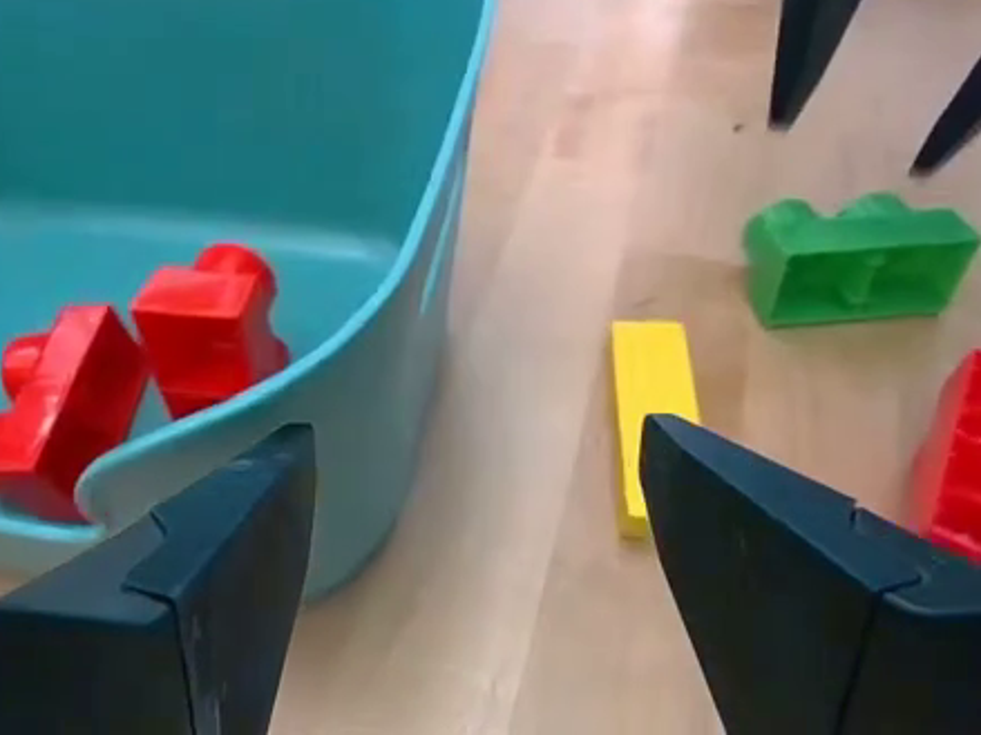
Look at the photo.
(1) How wide is the green block seen at column 870, row 264, so I know how far to open the claw?
Solution: about 1.7 in
(2) Can you tell how far the yellow block seen at column 651, row 342 is from the camera?
Solution: about 9.3 in
(3) What is the distance between the camera and the red block seen at column 74, row 369?
Solution: about 8.3 in
(4) How far apart are the teal bin seen at column 5, row 112 and the green block seen at column 870, row 264 in real space, point to point?
Solution: about 12.6 in
